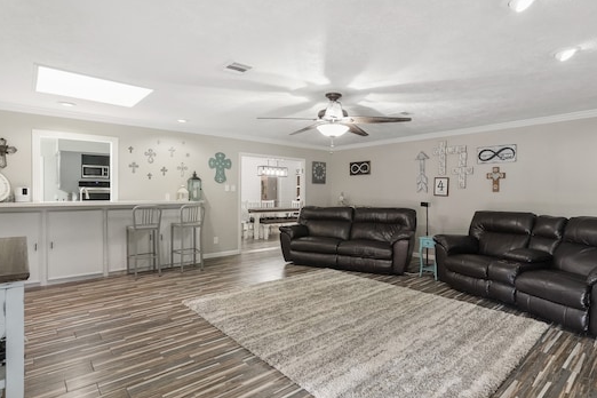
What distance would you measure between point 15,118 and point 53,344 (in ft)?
10.8

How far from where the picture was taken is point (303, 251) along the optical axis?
564 cm

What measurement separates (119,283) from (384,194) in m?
5.00

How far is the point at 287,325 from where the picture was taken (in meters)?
3.12

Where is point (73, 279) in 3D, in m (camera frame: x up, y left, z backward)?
(-1.15, 3.19, -4.75)

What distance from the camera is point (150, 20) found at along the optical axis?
214 cm

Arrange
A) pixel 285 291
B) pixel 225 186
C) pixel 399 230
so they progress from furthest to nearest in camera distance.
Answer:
pixel 225 186, pixel 399 230, pixel 285 291

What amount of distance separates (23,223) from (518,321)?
233 inches

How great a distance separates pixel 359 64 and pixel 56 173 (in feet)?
23.3

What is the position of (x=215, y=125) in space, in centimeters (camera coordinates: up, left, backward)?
(127, 141, -557)

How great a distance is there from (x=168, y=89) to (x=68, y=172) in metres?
4.76

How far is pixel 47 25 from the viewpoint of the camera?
7.38ft

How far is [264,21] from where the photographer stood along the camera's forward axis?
210 centimetres

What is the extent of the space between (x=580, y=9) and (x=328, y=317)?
311cm

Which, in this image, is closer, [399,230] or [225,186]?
[399,230]

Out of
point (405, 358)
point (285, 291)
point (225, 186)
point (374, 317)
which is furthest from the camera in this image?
point (225, 186)

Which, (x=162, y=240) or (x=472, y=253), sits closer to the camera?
(x=472, y=253)

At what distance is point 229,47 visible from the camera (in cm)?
251

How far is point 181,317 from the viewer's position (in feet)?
11.0

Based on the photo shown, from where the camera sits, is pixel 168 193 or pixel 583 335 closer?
pixel 583 335

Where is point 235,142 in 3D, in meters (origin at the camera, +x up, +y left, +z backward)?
(1.12, 1.24, -6.42)

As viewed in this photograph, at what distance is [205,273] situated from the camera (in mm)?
5104

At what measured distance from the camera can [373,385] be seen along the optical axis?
212cm
